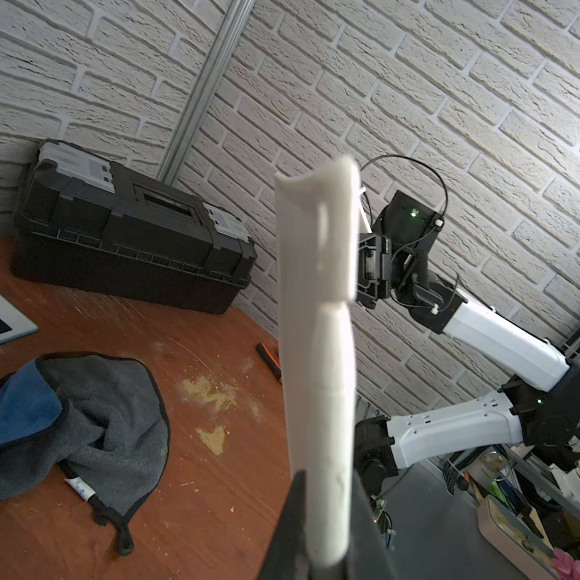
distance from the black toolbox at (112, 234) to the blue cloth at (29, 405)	28 cm
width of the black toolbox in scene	22 cm
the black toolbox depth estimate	56 cm
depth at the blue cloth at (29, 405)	38 cm
